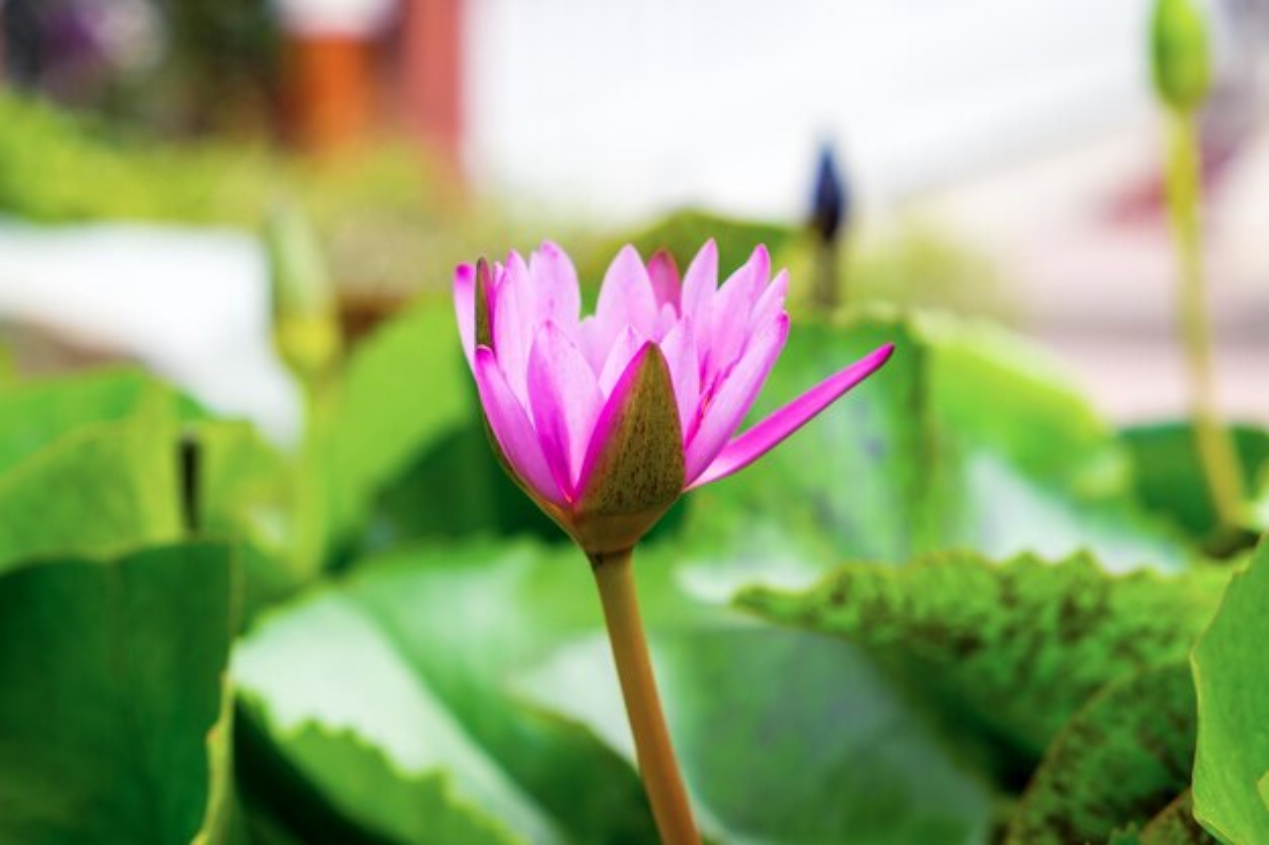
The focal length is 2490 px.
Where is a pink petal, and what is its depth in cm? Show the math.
Location: (789, 418)
Opposite edges: (690, 489), (892, 347)
Size in pixels = √((892 − 690)² + (489 − 347)²) = 247 px
Physical size ≈ 5.2 cm
Distance from the camera = focal length × physical size ÷ size in pixels = 2490 × 5.2 ÷ 247 = 52.4 cm
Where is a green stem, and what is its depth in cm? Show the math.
Location: (1197, 317)
Opposite edges: (1172, 110), (1225, 523)
Size in pixels = √((1225 − 1172)² + (523 − 110)²) = 416 px
Physical size ≈ 14.1 cm
Distance from the camera = focal length × physical size ÷ size in pixels = 2490 × 14.1 ÷ 416 = 84.4 cm
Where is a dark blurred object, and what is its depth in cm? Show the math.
Location: (828, 229)
Opposite edges: (828, 311), (830, 144)
Size in pixels = √((830 − 828)² + (311 − 144)²) = 167 px
Physical size ≈ 6.4 cm
Distance from the camera = focal length × physical size ÷ size in pixels = 2490 × 6.4 ÷ 167 = 95.4 cm
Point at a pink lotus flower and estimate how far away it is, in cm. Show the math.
Location: (629, 379)
Opposite edges: (479, 383), (888, 355)
Size in pixels = √((888 − 479)² + (383 − 355)²) = 410 px
Physical size ≈ 8.7 cm
Distance from the camera = focal length × physical size ÷ size in pixels = 2490 × 8.7 ÷ 410 = 52.8 cm
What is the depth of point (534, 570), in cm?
73.5
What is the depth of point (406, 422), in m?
0.860
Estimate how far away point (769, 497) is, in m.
0.695
